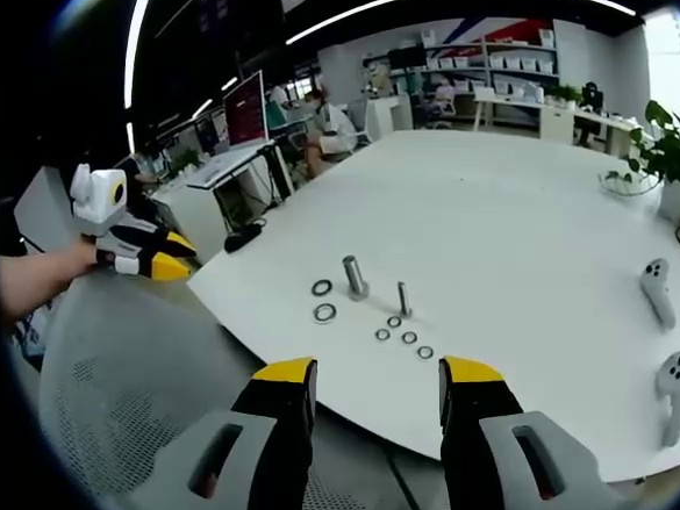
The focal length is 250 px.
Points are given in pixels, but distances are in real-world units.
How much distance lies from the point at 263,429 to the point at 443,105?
4.816 m

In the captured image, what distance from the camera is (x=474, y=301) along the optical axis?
0.946 feet

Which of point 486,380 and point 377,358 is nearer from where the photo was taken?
point 486,380

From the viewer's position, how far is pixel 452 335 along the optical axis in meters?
0.264

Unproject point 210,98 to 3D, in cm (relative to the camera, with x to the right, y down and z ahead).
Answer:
(-295.7, -339.5, 405.7)

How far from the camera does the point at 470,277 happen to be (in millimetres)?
322

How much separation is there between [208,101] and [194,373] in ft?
19.109

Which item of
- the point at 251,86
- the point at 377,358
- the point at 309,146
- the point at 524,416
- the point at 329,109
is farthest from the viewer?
the point at 309,146

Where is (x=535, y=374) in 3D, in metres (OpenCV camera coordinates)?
(0.210, 0.135, 0.182)

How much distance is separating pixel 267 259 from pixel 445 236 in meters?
0.360

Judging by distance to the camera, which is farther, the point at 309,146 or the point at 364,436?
the point at 309,146

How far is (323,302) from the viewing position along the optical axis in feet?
1.217

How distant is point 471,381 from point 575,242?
43.4cm

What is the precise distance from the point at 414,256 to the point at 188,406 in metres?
0.447

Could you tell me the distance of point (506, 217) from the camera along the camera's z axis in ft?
1.305

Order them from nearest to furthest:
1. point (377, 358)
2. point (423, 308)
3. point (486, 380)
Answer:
point (486, 380)
point (377, 358)
point (423, 308)

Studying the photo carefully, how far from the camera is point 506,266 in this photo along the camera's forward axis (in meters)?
0.313

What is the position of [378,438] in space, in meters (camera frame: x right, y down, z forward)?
(0.033, 0.189, 0.199)

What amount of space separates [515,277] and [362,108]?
8.923 ft

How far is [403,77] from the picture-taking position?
3344 millimetres

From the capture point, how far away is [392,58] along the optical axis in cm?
305.8

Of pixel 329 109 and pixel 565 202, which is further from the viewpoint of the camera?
pixel 329 109

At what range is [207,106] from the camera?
4.116 meters
